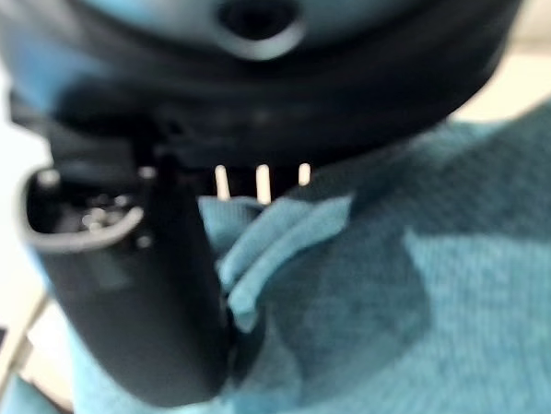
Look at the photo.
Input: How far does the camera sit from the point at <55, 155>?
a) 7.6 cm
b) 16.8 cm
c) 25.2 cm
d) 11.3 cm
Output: a
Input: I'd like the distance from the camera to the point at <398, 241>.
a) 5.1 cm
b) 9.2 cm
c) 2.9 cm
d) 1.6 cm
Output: b
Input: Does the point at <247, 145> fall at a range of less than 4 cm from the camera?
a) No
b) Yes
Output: a
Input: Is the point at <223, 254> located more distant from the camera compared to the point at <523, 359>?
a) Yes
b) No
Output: a
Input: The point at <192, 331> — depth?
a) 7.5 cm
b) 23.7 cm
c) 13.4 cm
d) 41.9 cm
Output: a
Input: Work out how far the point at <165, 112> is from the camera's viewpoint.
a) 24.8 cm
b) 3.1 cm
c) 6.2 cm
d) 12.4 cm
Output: c
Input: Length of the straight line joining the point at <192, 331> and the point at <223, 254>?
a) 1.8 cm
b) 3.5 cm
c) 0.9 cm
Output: b
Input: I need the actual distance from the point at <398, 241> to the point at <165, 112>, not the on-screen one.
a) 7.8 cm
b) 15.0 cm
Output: a
